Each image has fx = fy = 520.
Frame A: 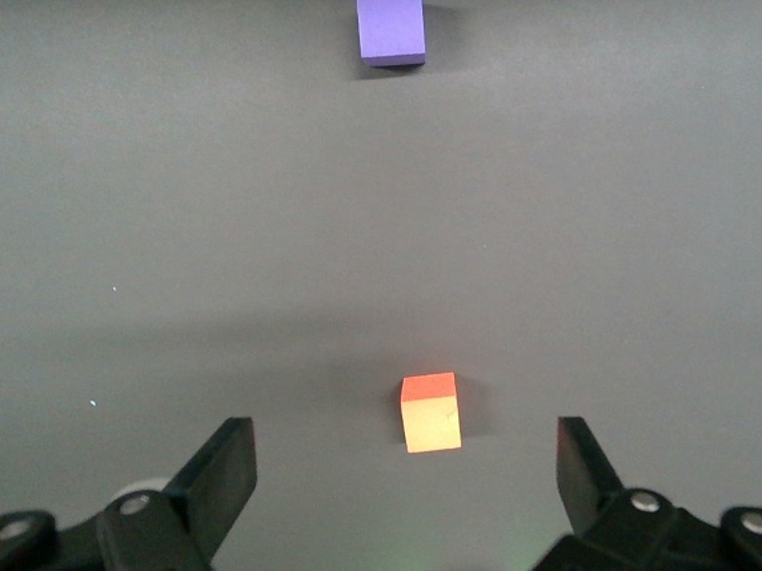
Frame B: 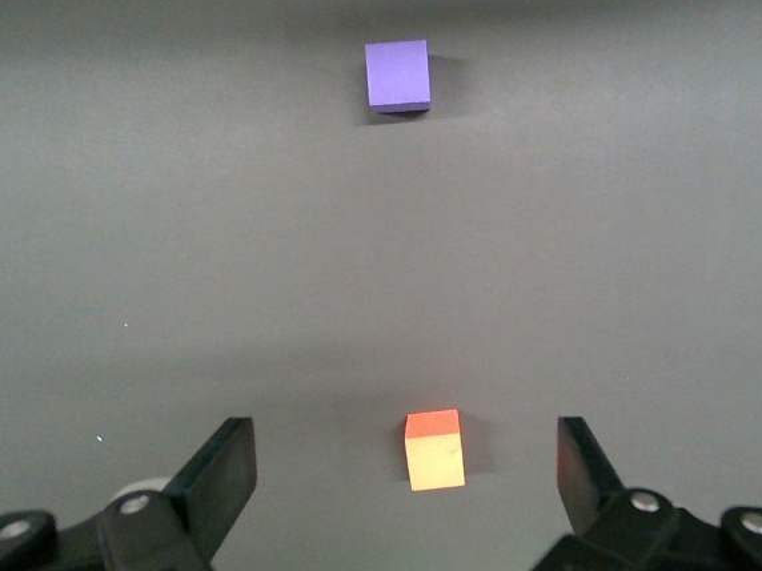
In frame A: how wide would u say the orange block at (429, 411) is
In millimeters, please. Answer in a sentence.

That'd be about 63 mm.

